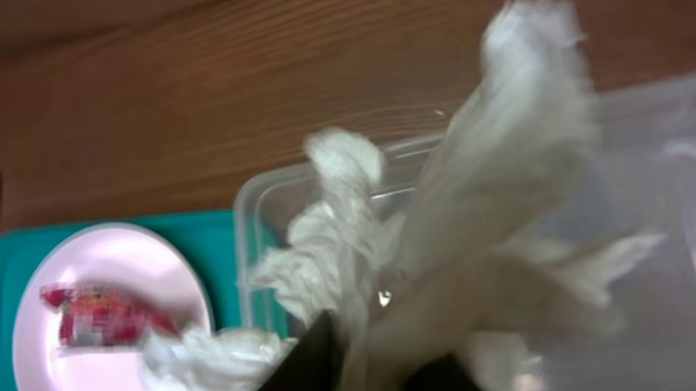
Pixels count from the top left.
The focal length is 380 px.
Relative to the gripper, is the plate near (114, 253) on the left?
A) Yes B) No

A) Yes

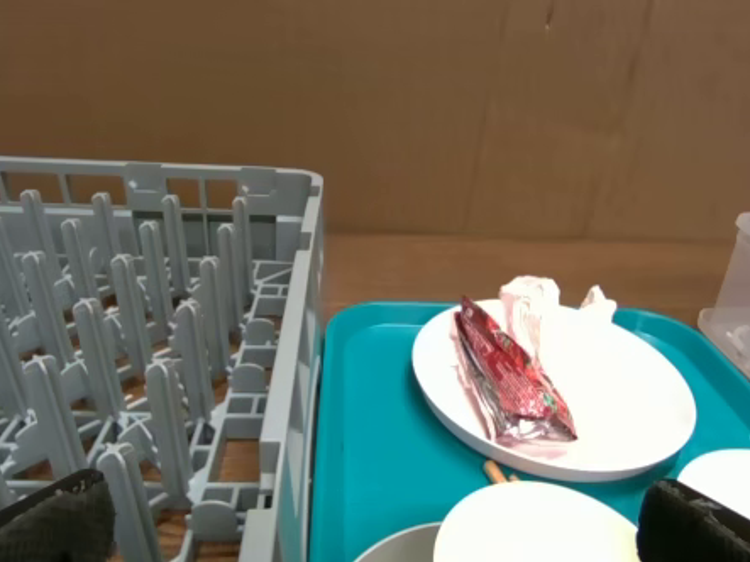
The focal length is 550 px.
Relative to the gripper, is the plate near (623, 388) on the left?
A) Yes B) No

B) No

